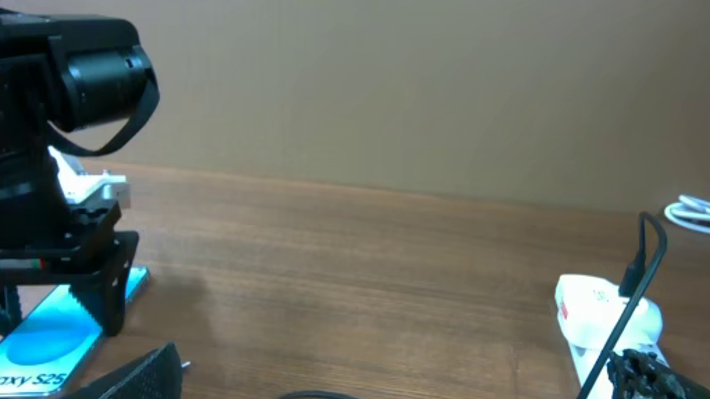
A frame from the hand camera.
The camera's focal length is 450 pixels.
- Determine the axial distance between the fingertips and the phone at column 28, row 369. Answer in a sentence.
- The approach depth from the fingertips to the phone at column 28, row 369 is about 0.158 m.
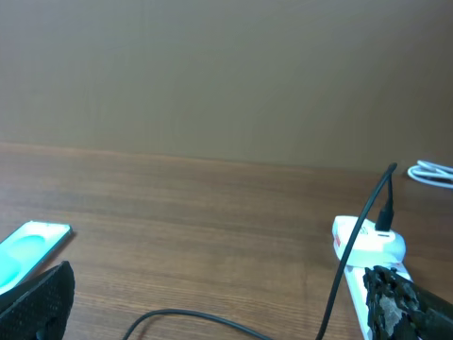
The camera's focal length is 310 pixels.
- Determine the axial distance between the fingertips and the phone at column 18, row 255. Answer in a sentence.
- The approach depth from the fingertips to the phone at column 18, row 255 is about 0.204 m.
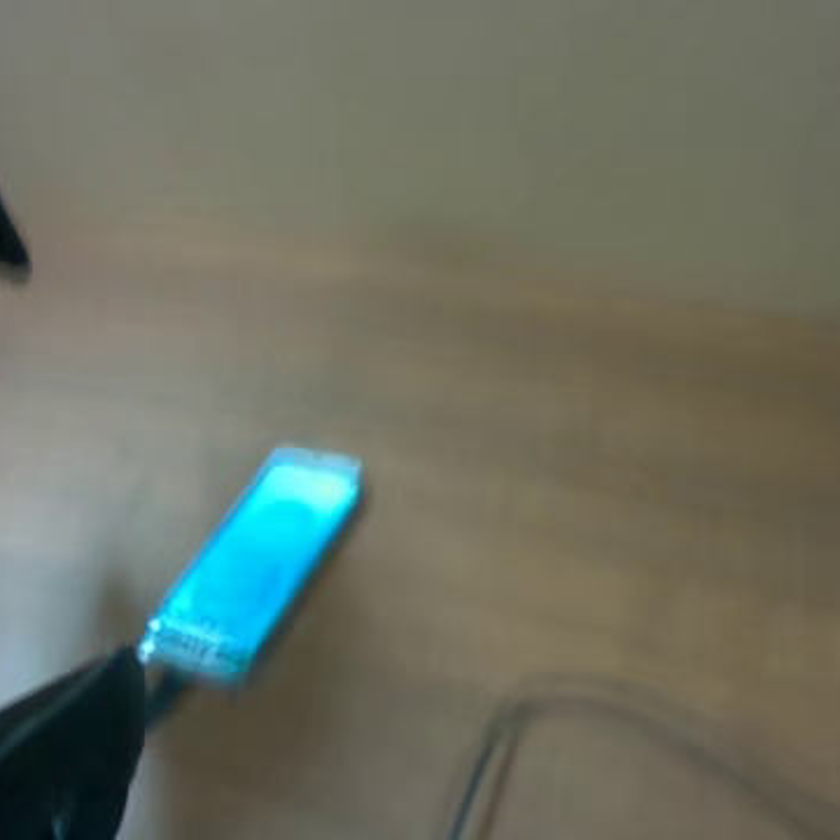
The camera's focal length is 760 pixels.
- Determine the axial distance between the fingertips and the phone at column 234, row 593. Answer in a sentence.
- The approach depth from the fingertips to the phone at column 234, row 593 is about 0.268 m.
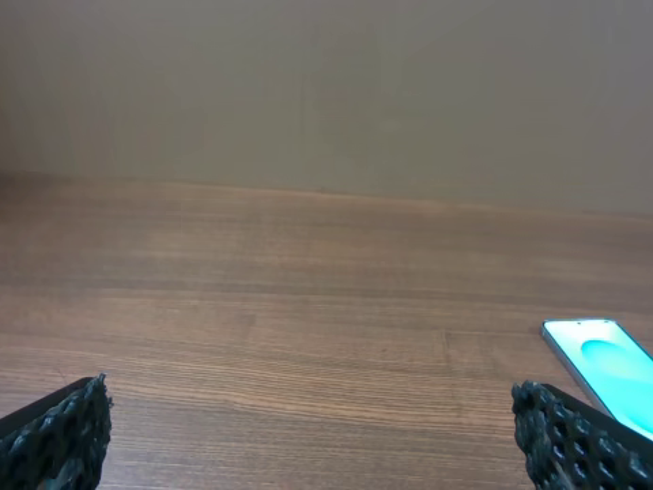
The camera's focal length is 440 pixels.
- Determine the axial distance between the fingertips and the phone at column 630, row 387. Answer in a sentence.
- The approach depth from the fingertips to the phone at column 630, row 387 is about 0.174 m.
